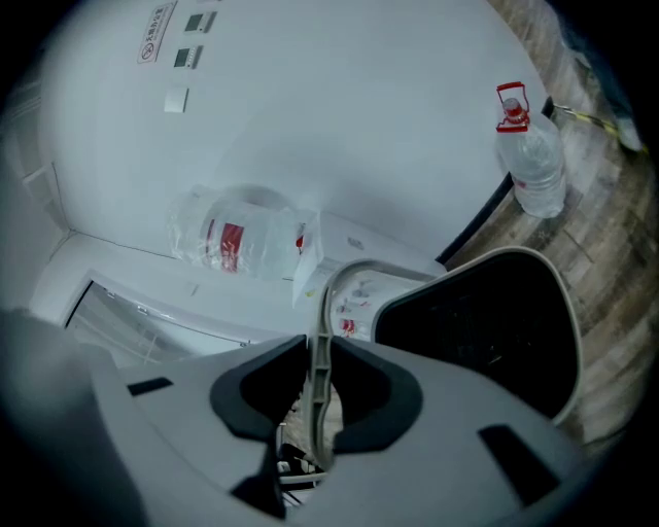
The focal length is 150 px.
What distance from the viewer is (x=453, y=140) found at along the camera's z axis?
0.357 meters

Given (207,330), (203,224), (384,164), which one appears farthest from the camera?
(207,330)

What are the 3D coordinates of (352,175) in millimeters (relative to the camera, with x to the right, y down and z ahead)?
(80, -282, 466)

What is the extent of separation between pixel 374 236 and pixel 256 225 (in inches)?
16.84

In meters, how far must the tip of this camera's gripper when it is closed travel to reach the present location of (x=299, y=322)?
0.901

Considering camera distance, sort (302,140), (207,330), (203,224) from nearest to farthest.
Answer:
(203,224) → (302,140) → (207,330)

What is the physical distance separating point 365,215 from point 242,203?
43.3 centimetres

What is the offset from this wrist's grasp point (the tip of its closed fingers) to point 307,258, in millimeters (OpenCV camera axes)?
(-53, -62, 338)

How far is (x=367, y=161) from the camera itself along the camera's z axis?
1.420ft

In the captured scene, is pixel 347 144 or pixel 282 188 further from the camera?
pixel 282 188

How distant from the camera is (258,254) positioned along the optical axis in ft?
1.386

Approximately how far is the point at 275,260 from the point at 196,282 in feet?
2.434

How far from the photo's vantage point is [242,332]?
76.4 centimetres

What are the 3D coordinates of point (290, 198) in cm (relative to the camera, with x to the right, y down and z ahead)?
(-13.1, -22.4, 51.5)

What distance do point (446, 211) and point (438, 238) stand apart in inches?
6.04

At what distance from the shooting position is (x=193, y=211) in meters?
0.318

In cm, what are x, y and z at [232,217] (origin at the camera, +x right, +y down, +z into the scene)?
(-25.9, -12.0, 37.4)

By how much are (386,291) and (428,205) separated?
0.390 m

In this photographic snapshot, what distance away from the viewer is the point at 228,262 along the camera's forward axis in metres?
0.398

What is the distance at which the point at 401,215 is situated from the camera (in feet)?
1.911

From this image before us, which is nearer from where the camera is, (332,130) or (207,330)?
(332,130)

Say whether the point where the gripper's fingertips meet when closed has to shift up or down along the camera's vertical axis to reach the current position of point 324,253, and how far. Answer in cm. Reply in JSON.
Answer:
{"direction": "up", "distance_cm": 7.3}

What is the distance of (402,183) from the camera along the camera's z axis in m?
0.486

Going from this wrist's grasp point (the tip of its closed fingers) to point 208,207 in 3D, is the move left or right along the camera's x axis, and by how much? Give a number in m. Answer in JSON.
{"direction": "left", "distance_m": 0.314}

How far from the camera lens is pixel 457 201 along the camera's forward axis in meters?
0.523

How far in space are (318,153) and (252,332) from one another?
2.987ft

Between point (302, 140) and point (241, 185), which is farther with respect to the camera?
point (241, 185)
